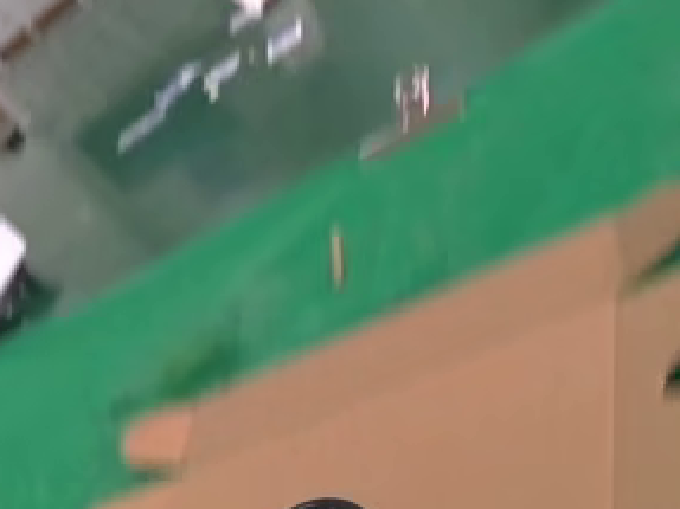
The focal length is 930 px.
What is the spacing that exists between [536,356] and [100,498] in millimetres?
267

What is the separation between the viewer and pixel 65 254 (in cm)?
328.1

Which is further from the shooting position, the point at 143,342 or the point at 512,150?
the point at 143,342

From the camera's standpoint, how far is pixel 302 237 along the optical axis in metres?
0.58

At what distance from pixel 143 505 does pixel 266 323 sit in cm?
13.4

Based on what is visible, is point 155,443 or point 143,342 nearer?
point 155,443

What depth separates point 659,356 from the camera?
12.30 inches

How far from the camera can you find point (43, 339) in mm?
736

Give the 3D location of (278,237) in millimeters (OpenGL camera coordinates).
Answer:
(-41, 10, -600)

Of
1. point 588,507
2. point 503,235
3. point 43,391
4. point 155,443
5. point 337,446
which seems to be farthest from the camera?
point 43,391

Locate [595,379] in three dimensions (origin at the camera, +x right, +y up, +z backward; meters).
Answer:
(0.085, -0.043, -0.325)

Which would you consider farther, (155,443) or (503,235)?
(155,443)

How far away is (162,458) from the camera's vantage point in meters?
0.48

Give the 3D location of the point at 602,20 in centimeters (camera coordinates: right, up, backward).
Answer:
(14.6, 13.1, -54.5)

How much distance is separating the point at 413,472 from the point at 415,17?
2.64 metres

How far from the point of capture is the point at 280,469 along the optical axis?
0.40 m

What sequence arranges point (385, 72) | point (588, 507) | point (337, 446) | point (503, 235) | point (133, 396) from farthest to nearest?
point (385, 72), point (133, 396), point (503, 235), point (337, 446), point (588, 507)

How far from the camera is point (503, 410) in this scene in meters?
0.34

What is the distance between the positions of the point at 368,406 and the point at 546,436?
0.365ft

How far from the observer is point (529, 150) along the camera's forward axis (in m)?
0.49

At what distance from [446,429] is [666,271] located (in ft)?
0.34

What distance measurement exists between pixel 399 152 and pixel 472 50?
1.96 m

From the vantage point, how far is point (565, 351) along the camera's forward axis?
35.7 centimetres
